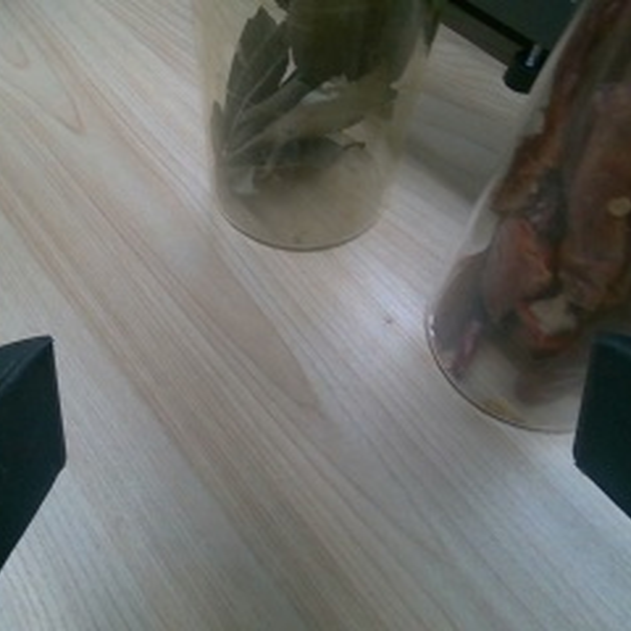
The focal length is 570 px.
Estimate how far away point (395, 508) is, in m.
0.153
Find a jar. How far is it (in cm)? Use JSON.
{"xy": [308, 61], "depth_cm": 13.9}
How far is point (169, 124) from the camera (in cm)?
22.4
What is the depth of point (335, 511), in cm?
15.3
